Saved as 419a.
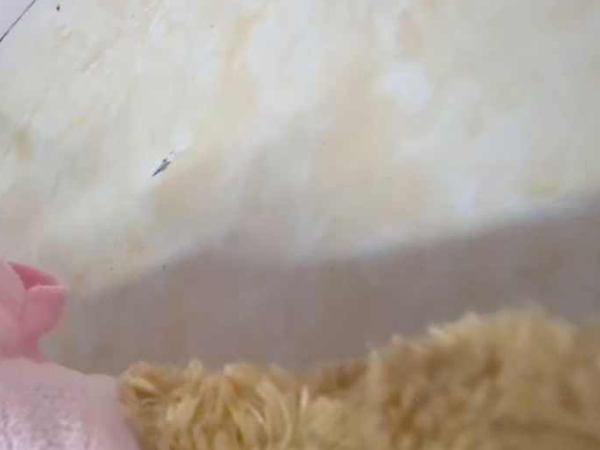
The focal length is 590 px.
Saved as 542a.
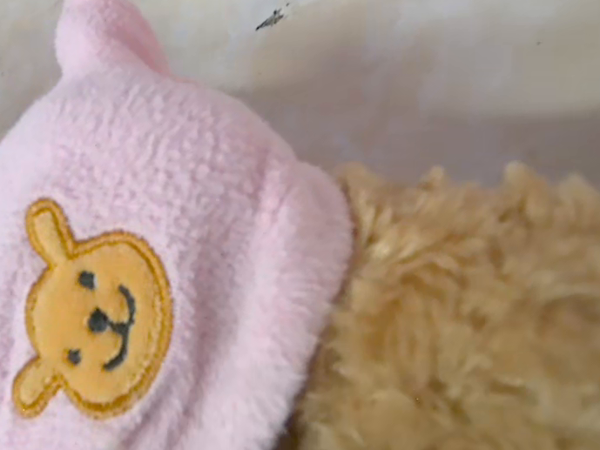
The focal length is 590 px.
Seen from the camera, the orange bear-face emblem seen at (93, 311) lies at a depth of 9.7 centimetres.
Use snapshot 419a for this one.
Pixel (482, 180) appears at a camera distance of 19.0 centimetres.
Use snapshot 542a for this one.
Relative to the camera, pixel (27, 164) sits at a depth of 10.8 centimetres.
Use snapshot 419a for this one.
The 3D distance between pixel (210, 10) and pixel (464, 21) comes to 16.4 centimetres.
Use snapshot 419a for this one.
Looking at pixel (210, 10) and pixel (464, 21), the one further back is pixel (210, 10).
